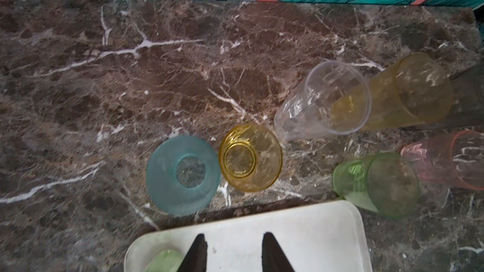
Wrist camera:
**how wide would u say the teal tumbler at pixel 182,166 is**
7.9 cm.

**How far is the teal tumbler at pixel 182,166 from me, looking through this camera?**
21.9 cm.

